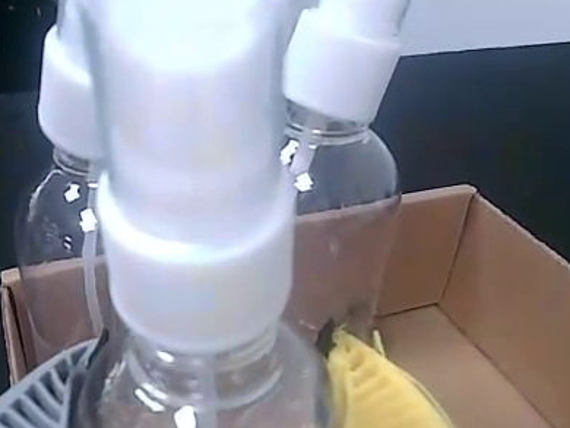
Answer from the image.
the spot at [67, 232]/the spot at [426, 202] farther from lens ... The spot at [426, 202]
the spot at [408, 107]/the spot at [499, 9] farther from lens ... The spot at [499, 9]
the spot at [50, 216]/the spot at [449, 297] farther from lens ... The spot at [449, 297]
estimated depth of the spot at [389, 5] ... 0.13 m
